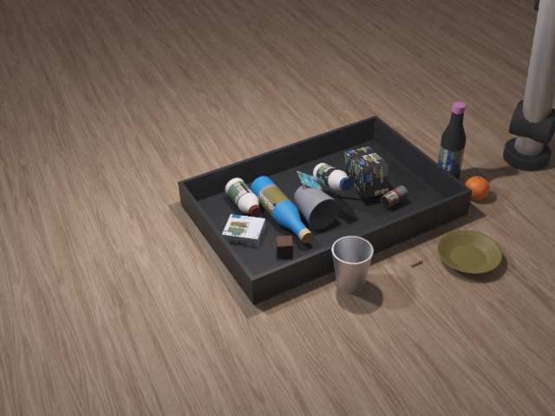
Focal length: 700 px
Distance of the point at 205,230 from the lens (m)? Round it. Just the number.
1.7
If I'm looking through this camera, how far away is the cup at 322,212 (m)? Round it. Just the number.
1.7
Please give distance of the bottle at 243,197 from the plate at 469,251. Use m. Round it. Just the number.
0.6
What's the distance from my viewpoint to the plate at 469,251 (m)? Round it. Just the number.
1.6
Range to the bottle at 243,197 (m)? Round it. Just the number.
1.7
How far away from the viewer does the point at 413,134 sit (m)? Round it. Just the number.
2.0
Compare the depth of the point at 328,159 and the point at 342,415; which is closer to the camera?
point at 342,415
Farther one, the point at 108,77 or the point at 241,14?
point at 241,14
